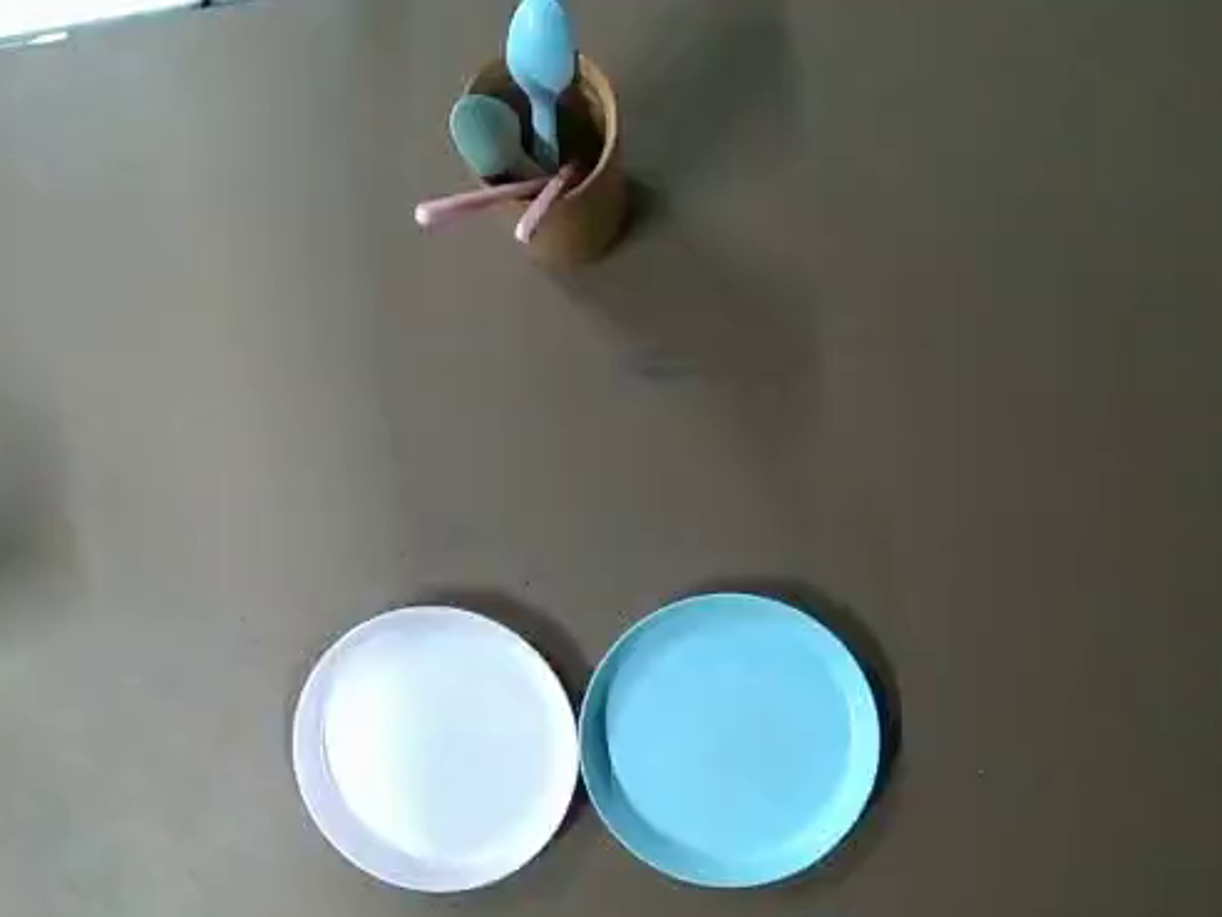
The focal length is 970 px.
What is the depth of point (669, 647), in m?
0.597
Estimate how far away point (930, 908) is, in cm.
60.3
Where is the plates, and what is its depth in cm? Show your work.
Location: (435, 746)
Edge pixels: (435, 607), (435, 893)
Span in pixels = 893 − 607 = 286 px
Physical span ≈ 18.6 cm
Depth = focal length × physical span ÷ span in pixels = 970 × 18.6 ÷ 286 = 63.1 cm
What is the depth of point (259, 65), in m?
0.597
